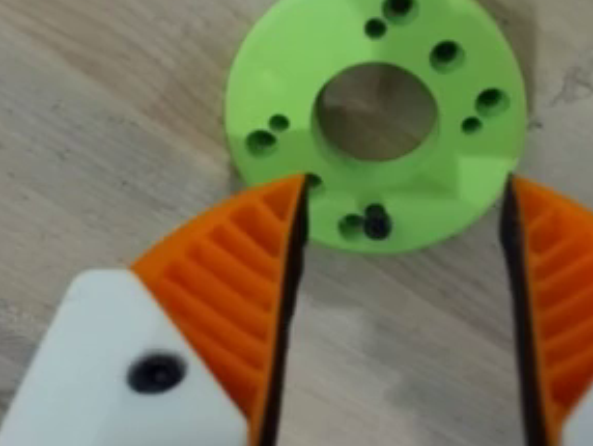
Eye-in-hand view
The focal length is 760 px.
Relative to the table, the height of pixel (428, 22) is 2.1 centimetres.
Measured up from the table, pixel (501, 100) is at 1.5 centimetres.
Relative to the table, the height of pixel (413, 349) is 0.0 centimetres.
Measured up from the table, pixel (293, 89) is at 2.0 centimetres.
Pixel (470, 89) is 2.1 centimetres above the table.
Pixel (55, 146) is 0.0 centimetres above the table.
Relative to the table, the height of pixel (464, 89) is 2.0 centimetres.
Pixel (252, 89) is 2.0 centimetres above the table.
